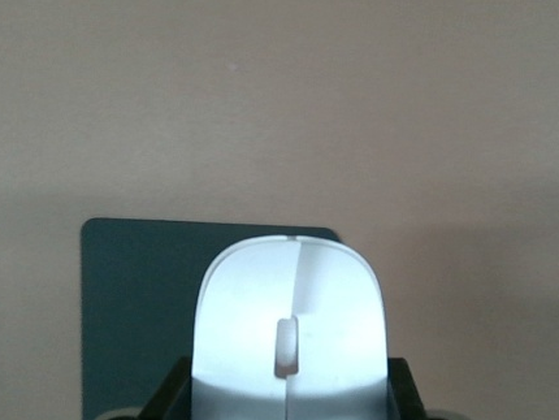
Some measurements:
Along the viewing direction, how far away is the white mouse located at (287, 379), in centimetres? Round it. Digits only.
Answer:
14
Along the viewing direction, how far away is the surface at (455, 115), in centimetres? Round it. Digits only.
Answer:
26
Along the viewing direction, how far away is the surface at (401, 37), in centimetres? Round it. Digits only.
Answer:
27
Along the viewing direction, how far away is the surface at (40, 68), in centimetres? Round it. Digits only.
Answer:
32
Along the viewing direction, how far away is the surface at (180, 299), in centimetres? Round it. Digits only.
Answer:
31
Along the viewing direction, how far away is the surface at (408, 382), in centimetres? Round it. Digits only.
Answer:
14
